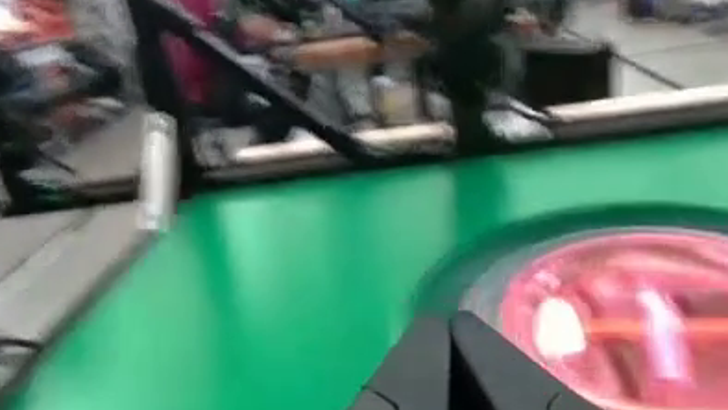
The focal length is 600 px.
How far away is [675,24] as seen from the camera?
469.7 cm

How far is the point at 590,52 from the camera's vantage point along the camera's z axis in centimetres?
265.3

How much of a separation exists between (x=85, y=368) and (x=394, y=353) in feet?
1.335

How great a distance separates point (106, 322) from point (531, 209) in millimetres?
380

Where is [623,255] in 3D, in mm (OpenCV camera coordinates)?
(157, 31, 357)

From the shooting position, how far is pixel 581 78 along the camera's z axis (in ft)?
8.855

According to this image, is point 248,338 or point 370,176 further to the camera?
point 370,176

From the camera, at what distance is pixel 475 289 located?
1.204 feet

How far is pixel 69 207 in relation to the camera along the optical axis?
0.798 metres

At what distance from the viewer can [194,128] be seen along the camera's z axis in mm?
754

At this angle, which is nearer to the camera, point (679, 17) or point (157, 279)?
point (157, 279)

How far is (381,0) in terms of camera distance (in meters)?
0.545

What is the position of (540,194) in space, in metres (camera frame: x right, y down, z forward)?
(0.172, -0.009, 0.585)

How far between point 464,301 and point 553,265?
0.060m

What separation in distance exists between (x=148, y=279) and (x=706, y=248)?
447 millimetres

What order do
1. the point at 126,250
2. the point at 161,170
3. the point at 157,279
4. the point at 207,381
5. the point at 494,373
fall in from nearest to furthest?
the point at 494,373, the point at 207,381, the point at 157,279, the point at 126,250, the point at 161,170

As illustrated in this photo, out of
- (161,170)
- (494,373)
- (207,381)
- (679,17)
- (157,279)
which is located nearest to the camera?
(494,373)

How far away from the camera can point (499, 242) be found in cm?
41.6

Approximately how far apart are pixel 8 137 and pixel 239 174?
0.301 metres

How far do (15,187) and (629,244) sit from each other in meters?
0.754

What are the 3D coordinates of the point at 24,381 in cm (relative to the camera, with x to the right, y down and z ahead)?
(-23.9, 12.5, 42.0)

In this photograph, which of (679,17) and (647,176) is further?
(679,17)

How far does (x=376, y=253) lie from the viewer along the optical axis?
20.46 inches
